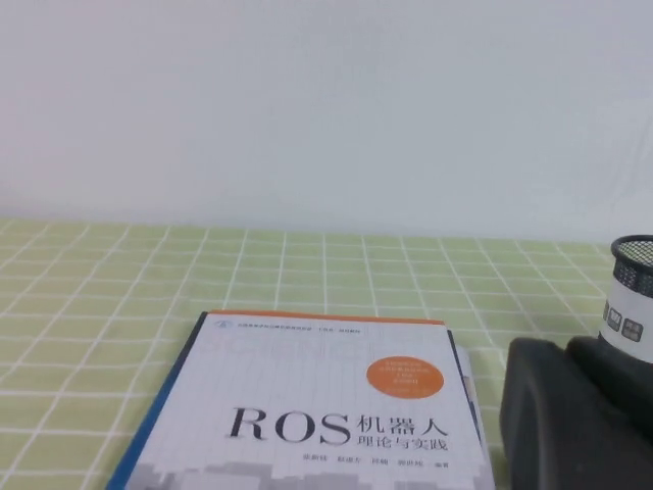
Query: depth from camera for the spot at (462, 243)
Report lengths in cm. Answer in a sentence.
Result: From where the picture was taken, the spot at (462, 243) is about 77 cm away.
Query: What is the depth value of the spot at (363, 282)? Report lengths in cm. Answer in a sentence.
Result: From where the picture was taken, the spot at (363, 282) is about 65 cm away.
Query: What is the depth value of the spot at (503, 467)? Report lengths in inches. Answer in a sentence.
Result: The range from the camera to the spot at (503, 467) is 15 in.
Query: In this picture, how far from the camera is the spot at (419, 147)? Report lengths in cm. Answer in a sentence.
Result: Along the camera's viewing axis, the spot at (419, 147) is 75 cm out.
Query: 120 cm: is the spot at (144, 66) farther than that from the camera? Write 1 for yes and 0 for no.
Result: 0
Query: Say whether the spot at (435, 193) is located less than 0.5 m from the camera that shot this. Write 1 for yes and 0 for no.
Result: 0
